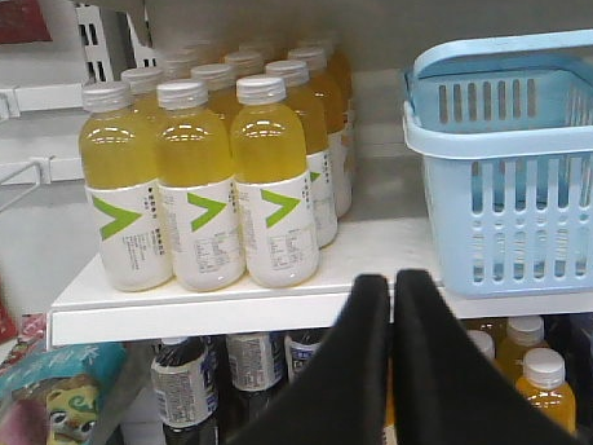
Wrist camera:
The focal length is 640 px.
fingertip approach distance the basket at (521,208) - 13.5 inches
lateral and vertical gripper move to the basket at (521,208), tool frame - Right by 4.2 inches, then down by 5.8 inches
